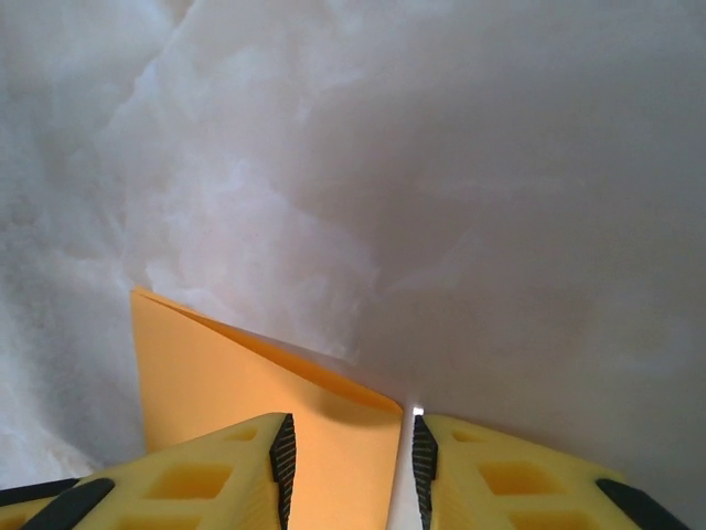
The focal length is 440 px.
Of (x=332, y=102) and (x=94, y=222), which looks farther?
(x=94, y=222)

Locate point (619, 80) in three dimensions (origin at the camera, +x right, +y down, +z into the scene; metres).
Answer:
(0.037, -0.027, 0.060)

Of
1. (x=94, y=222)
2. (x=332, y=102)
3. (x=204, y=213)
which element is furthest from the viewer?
(x=94, y=222)

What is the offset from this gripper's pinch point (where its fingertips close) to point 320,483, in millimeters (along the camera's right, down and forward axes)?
(-9, 22, 22)

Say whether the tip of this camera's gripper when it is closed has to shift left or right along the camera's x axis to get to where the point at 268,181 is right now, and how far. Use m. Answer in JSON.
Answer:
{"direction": "left", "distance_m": 0.020}

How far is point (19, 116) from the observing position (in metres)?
0.149

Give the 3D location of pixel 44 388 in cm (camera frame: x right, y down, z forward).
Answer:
(-14.3, 5.5, 19.9)

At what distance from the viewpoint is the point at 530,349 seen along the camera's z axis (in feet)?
0.252

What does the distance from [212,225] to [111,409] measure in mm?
105

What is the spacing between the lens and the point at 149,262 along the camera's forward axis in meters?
0.130

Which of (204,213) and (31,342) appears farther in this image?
(31,342)

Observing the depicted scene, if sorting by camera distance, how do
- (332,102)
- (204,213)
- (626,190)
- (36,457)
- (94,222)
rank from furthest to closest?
(36,457)
(94,222)
(204,213)
(332,102)
(626,190)

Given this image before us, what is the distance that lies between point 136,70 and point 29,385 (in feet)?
0.584

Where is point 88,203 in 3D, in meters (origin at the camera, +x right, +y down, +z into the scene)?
(-0.086, -0.021, 0.140)

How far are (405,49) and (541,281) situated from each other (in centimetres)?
4.6

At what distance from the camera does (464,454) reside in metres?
0.071

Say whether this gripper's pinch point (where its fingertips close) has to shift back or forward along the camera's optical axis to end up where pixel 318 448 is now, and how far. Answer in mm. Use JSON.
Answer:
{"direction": "forward", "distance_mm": 19}

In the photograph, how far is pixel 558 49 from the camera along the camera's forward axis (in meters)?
0.063

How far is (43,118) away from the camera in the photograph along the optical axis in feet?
0.462

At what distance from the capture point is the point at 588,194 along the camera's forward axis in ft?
0.216

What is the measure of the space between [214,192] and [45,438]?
0.192 meters

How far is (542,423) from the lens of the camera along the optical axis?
3.11 inches

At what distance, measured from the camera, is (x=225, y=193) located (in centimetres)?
10.6

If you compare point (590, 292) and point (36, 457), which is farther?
point (36, 457)

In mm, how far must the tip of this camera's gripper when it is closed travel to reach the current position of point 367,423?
8

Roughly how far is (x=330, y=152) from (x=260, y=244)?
0.030 metres

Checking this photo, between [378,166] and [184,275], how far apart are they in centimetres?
6.9
